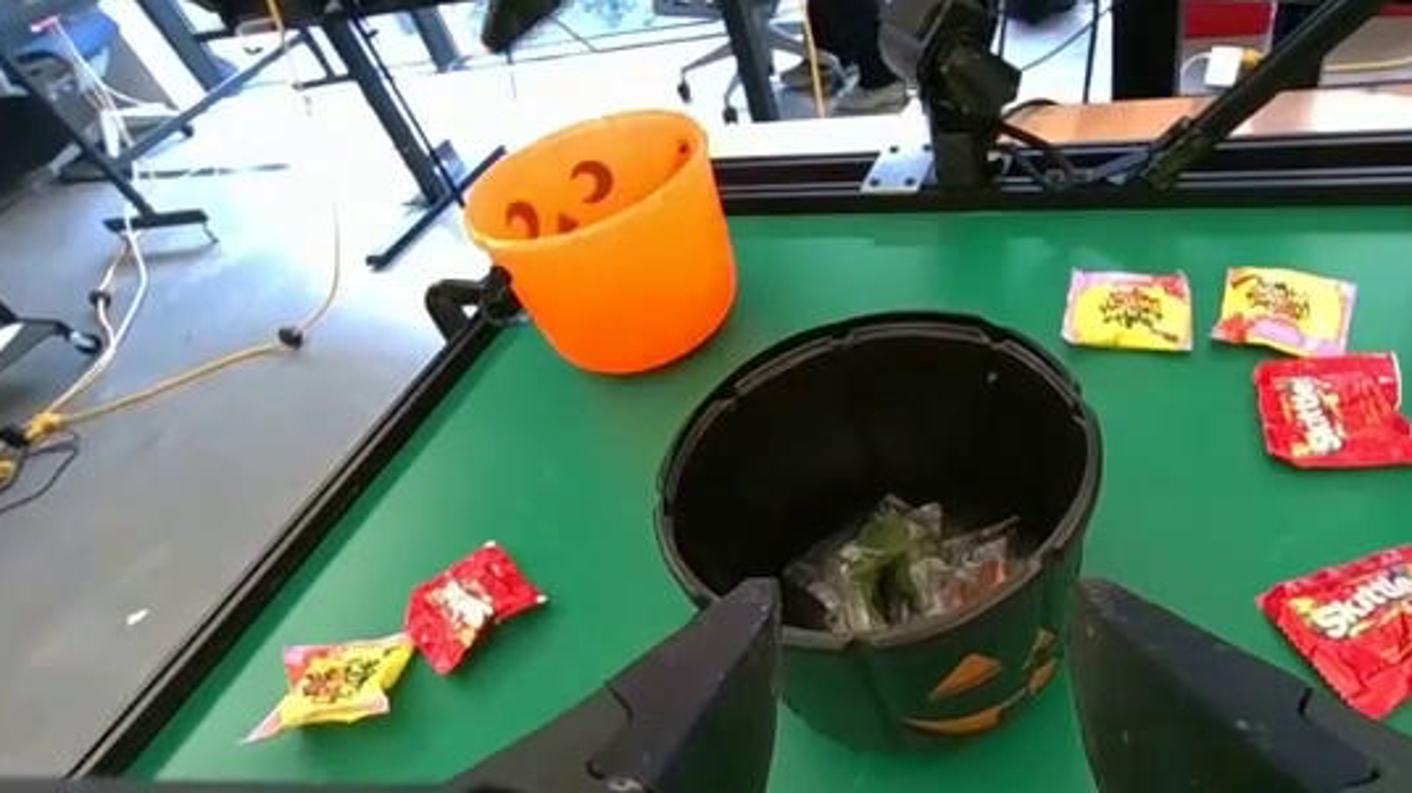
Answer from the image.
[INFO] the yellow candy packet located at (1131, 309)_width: 74 millimeters.
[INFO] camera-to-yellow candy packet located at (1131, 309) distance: 546 millimeters.
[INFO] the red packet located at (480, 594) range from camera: 500 millimeters.
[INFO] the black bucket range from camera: 419 millimeters.
